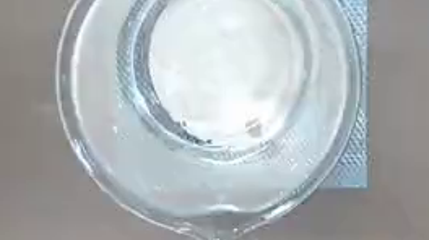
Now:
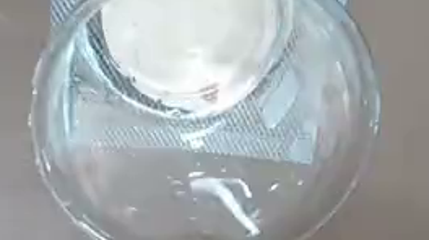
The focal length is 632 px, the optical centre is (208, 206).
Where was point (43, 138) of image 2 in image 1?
[70, 114]
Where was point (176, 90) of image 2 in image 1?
[224, 129]
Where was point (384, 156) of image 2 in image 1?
out of view
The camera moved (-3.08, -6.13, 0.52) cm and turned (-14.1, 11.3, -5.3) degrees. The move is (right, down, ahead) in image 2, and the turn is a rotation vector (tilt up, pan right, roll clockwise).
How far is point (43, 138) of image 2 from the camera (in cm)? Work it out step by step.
In image 1: (70, 114)
Lens distortion: small
Corrected for the turn = (70, 114) rotated by (14.1, -11.3, 5.3) degrees = (-67, -88)
Parallax in y = -88 − 138 = -226 px
Pixels from centre = -88 − 206 = -294 px
Depth = (focal length × move down − pixels from centre × move ahead) / parallax = (632 × (-6.13) − (-294) × 0.52) / (-226) = (-3874.16 − (-152.88)) / (-226) = -3721.28 / (-226) = 16.5 cm
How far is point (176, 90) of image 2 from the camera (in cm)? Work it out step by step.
In image 1: (224, 129)
Lens distortion: small
Corrected for the turn = (224, 129) rotated by (14.1, -11.3, 5.3) degrees = (110, -44)
Parallax in y = -44 − 90 = -134 px
Pixels from centre = -44 − 206 = -250 px
Depth = (focal length × move down − pixels from centre × move ahead) / parallax = (632 × (-6.13) − (-250) × 0.52) / (-134) = (-3874.16 − (-130)) / (-134) = -3744.16 / (-134) = 27.9 cm
